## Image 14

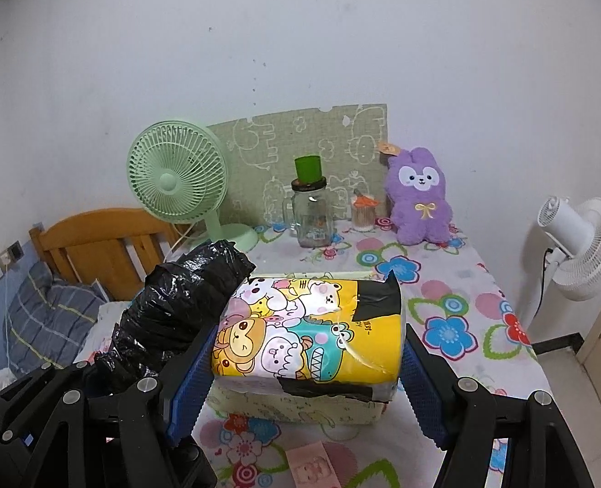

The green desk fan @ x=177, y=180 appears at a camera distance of 46.9 cm.
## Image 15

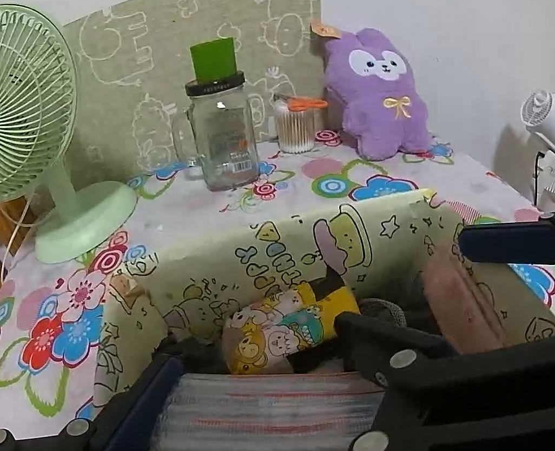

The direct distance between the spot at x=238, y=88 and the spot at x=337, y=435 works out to 37.0 cm.
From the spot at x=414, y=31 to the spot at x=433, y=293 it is 52.6 cm.
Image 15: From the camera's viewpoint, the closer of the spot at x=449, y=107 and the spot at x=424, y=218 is the spot at x=424, y=218.
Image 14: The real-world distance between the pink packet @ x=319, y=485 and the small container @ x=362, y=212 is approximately 52.7 cm.
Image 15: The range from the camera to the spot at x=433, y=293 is 17.2 cm.
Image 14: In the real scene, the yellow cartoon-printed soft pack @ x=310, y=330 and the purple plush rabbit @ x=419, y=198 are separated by 51.3 cm, point to point.
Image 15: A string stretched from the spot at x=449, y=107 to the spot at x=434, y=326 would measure 58.1 cm.
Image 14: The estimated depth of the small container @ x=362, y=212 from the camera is 60.8 cm.
